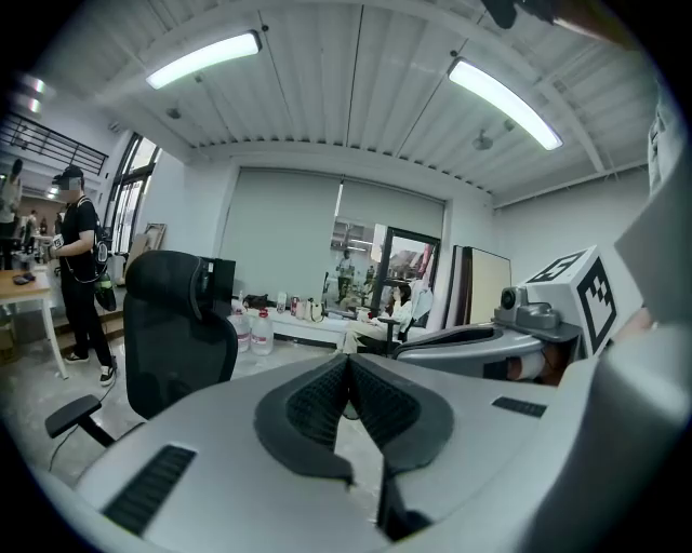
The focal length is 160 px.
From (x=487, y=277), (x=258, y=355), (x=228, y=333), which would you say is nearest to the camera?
(x=228, y=333)

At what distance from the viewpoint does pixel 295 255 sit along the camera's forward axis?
7.810ft

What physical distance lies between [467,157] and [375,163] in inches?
51.52

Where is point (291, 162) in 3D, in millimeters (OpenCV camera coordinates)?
(-830, -1740, 2137)

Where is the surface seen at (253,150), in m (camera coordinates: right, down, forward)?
(-1.412, -1.927, 1.942)

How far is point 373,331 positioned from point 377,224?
160.4cm

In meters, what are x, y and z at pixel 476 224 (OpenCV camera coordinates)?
(2.278, -0.909, 2.339)

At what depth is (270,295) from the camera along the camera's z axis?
2.38 meters

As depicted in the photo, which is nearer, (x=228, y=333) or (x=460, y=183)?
(x=228, y=333)

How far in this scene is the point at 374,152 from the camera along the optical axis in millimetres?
2069

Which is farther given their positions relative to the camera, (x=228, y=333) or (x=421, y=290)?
(x=421, y=290)

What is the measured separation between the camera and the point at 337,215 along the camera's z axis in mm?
2407

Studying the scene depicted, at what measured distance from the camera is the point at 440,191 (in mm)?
2286

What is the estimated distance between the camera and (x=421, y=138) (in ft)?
5.21

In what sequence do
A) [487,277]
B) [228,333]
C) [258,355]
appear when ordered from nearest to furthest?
[228,333]
[258,355]
[487,277]

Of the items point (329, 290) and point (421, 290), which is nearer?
point (421, 290)

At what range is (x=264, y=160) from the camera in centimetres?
208.5

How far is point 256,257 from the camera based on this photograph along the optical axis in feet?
7.62

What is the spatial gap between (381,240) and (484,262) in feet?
5.49

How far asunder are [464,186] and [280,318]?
363.5 centimetres

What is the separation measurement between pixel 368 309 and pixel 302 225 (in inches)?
64.98

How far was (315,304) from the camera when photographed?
7.654ft

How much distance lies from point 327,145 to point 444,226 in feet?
7.51
